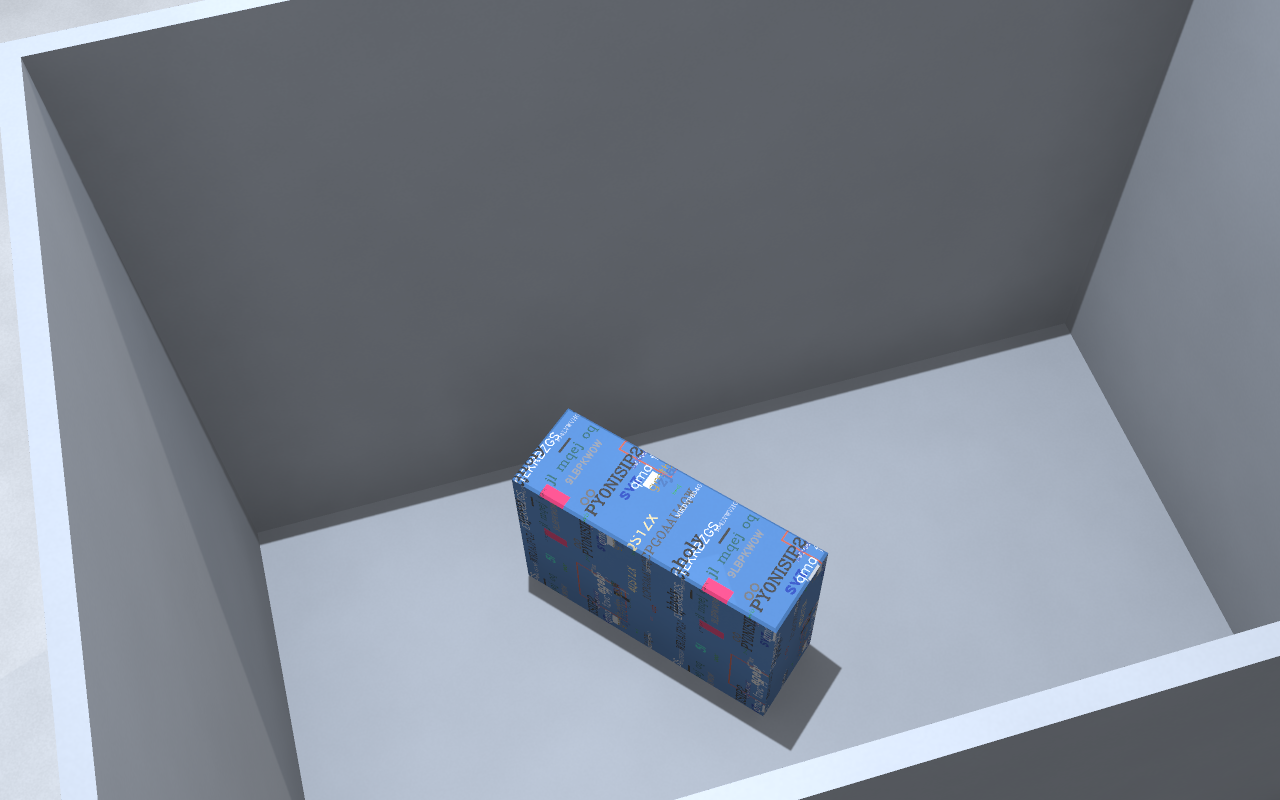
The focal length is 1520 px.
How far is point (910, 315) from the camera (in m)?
0.51
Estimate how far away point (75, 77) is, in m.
0.33
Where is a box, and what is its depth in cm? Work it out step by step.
Location: (668, 560)
Opposite edges: (520, 468), (809, 643)
Size in pixels = sqrt((809 - 520)**2 + (643 - 468)**2) = 338 px
True size ~ 10.3 cm
Distance = focal length * true size / size in pixels = 1520 * 10.3 / 338 = 46.3 cm
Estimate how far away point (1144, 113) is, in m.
0.45
